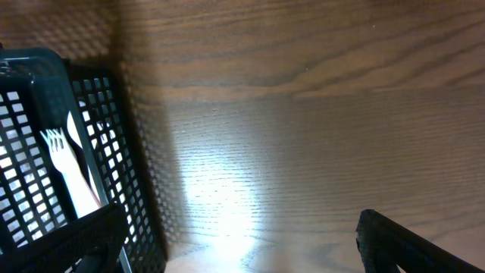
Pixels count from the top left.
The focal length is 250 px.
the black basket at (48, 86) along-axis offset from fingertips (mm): 188
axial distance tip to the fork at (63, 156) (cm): 16.5
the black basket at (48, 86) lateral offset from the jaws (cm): left: 20.9
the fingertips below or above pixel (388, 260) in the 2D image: above
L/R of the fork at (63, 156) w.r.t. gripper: left
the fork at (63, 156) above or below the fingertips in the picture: above
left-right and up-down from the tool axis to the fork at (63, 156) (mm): left: 199; down: 63
